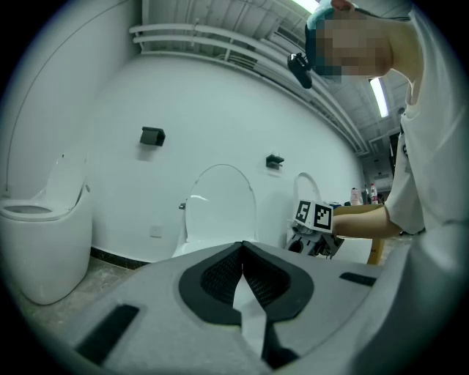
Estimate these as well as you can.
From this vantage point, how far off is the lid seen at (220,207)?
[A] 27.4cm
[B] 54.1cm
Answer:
[B] 54.1cm
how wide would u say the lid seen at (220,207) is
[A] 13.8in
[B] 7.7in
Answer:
[A] 13.8in
